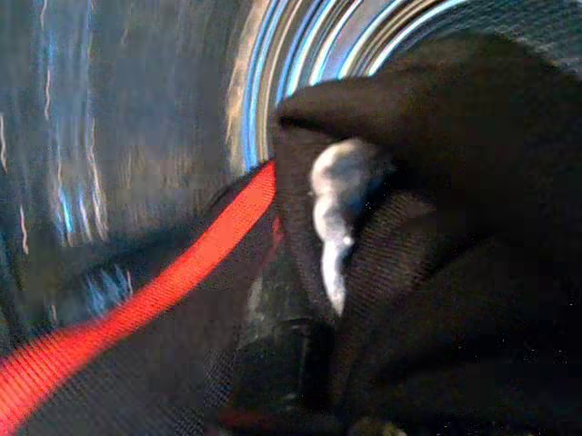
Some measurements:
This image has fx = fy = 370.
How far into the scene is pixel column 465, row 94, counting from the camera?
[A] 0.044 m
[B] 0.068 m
[B] 0.068 m
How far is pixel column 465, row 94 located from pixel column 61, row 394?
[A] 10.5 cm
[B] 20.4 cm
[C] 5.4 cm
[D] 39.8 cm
[A] 10.5 cm
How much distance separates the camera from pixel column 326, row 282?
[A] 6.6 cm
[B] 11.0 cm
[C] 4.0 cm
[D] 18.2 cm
[A] 6.6 cm
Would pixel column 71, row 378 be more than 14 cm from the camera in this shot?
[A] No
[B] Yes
[A] No
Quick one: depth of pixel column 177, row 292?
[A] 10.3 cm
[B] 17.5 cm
[A] 10.3 cm
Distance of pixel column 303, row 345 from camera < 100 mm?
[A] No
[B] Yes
[B] Yes
